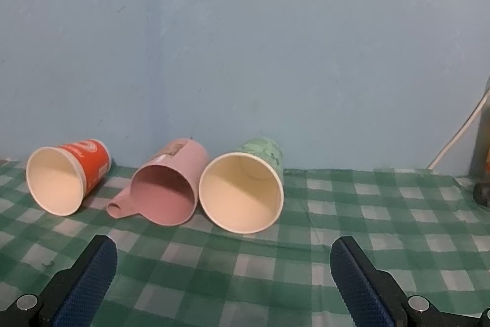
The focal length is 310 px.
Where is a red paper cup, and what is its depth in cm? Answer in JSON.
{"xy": [59, 174], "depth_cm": 38.1}
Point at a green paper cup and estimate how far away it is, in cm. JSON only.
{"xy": [241, 188], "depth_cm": 38.0}
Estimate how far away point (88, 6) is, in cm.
37.7
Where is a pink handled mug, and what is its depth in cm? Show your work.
Location: (161, 192)
Edge pixels: (143, 215), (204, 148)
Size in pixels = √((204 − 143)² + (215 − 148)²) = 91 px
True size ≈ 10.8 cm
Distance = focal length × true size / size in pixels = 310 × 10.8 / 91 = 36.8 cm
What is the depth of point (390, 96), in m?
0.38
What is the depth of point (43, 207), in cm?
33.6
